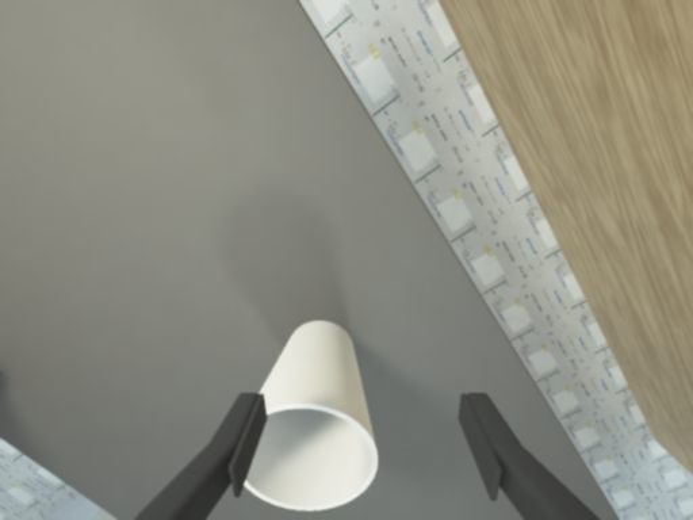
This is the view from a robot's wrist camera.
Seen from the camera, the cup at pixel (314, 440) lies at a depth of 22.9 cm.
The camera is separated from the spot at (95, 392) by 30.1 cm.
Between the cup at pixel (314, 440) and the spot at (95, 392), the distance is 24.4 cm.
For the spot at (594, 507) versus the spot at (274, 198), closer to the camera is the spot at (274, 198).
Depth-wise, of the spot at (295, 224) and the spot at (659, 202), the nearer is the spot at (295, 224).
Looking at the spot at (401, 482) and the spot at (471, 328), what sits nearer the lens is the spot at (471, 328).
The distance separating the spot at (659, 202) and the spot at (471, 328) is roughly 49.5 cm.
